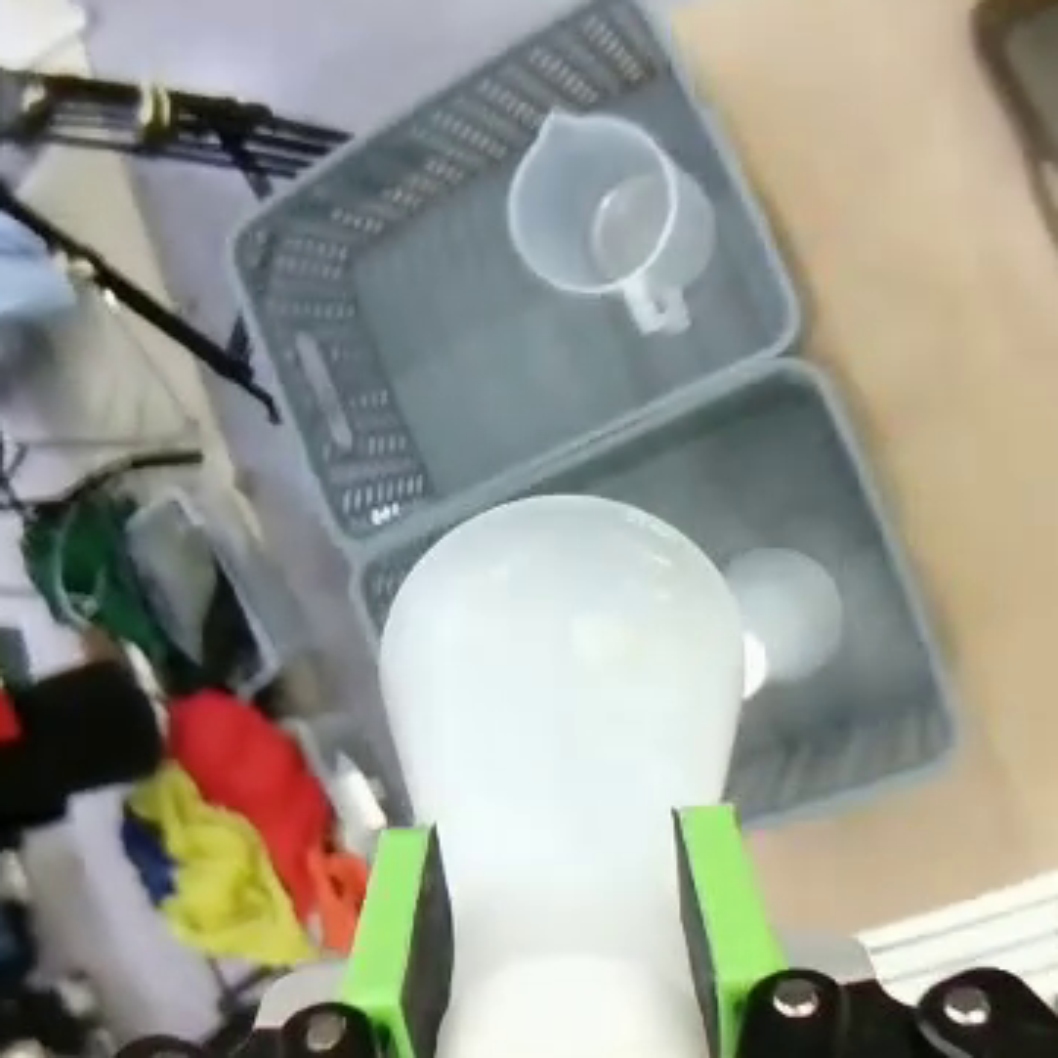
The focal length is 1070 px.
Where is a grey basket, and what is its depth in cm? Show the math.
Location: (432, 367)
Edges: (271, 361), (731, 161)
Size in pixels = √((731 − 271)² + (361 − 161)²) = 502 px
True size ≈ 31.6 cm
Distance from the camera = focal length × true size / size in pixels = 1070 × 31.6 / 502 = 67.4 cm
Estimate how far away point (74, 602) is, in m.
1.89
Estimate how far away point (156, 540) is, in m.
1.85
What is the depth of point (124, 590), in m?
1.90
